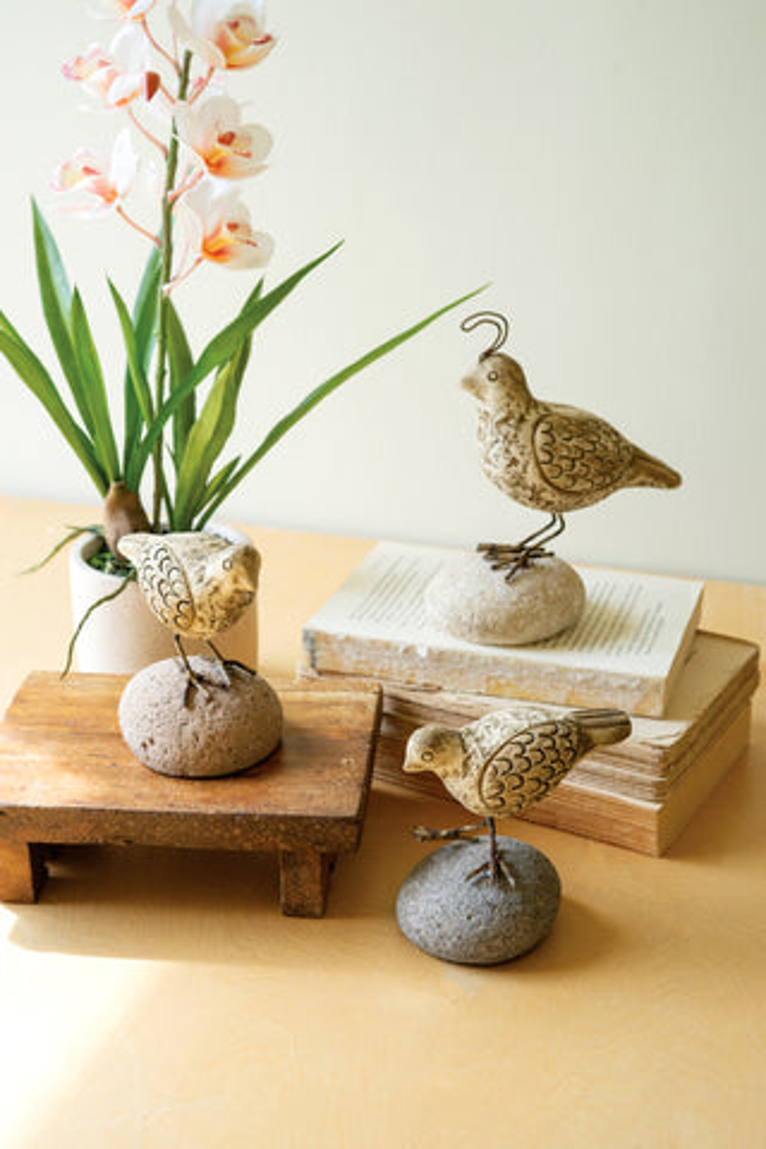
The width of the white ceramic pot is 0.1 m.
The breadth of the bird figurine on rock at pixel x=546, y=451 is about 0.1 m.
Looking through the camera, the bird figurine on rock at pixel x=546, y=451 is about 1.2 m away.
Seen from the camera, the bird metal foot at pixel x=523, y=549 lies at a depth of 1.2 m.
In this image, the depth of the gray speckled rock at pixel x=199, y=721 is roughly 1.1 m.
